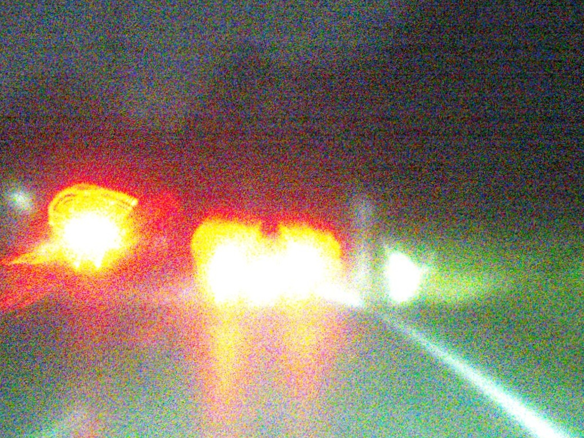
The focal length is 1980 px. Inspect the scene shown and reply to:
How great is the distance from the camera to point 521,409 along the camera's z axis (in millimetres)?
17462

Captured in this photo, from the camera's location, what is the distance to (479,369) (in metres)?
21.6

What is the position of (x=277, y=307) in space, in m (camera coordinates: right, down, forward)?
(-0.24, 1.46, 32.71)

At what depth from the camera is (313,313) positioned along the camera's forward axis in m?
32.5

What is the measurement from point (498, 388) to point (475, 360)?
3284 mm

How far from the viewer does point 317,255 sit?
32.8 metres

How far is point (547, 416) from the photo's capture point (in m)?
15.8

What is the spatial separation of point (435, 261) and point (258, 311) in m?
11.5

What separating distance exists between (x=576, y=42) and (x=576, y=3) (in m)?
0.96

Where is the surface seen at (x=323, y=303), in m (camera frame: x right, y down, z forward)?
(0.52, 1.39, 32.69)

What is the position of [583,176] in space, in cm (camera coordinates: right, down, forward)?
(711, -102, 4819)

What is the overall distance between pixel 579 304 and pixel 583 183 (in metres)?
9.07

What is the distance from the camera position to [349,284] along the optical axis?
107ft

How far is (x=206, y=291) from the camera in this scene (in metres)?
32.7

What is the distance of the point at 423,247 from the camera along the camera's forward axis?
43657mm

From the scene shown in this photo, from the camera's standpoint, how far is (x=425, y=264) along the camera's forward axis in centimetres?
4372
